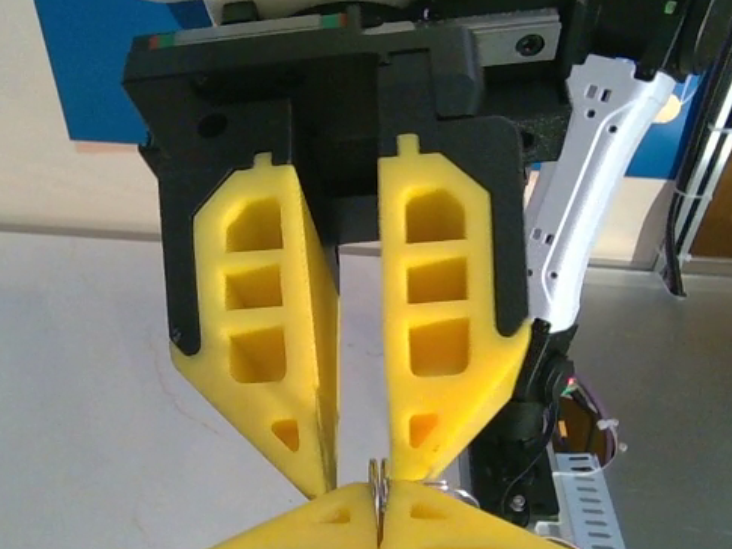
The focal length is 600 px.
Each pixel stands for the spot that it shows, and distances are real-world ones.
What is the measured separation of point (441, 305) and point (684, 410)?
0.58 metres

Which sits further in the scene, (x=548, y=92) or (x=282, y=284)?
(x=548, y=92)

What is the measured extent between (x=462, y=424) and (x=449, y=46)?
7.1 centimetres

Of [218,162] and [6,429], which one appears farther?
[6,429]

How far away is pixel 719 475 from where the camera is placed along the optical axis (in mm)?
518

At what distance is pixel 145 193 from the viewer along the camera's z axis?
80.5 cm

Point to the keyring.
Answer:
[376, 480]

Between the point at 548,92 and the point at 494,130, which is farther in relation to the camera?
the point at 548,92

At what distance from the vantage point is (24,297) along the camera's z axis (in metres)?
0.70

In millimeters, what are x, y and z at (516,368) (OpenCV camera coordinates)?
(27, 17, 106)

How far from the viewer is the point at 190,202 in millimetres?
115

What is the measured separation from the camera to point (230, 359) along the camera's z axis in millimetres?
108

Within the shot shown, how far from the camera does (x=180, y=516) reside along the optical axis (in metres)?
0.47

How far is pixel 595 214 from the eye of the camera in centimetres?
42.3

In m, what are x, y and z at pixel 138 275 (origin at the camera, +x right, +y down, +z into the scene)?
(-0.286, 0.001, 0.747)

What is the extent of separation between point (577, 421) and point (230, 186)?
20.83 inches

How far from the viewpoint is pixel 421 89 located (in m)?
0.11
